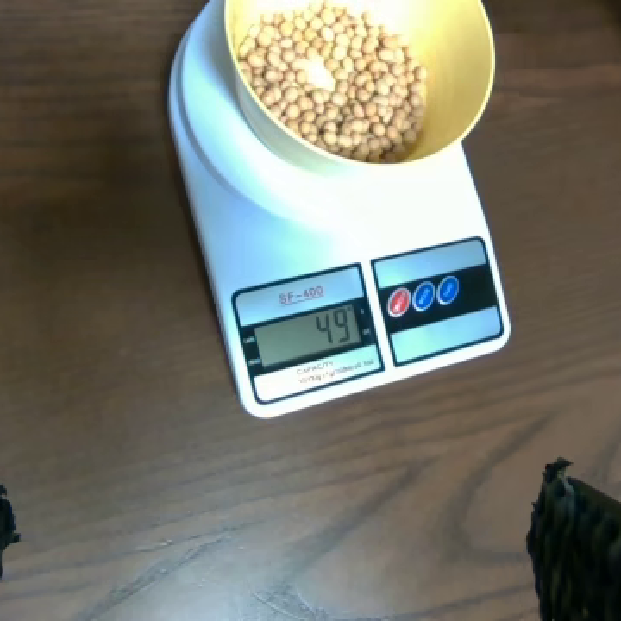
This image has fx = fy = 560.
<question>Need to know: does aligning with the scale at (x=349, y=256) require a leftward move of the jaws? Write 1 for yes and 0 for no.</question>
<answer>0</answer>
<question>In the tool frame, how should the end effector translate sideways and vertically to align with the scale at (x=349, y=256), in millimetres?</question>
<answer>Right by 37 millimetres; down by 26 millimetres.</answer>
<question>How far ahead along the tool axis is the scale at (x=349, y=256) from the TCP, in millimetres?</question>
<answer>191 millimetres.</answer>
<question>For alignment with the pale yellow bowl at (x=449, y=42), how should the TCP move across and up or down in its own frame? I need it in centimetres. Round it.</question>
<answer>Right by 8 centimetres; up by 7 centimetres.</answer>
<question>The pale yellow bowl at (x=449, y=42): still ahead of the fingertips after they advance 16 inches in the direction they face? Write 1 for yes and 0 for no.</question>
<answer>0</answer>
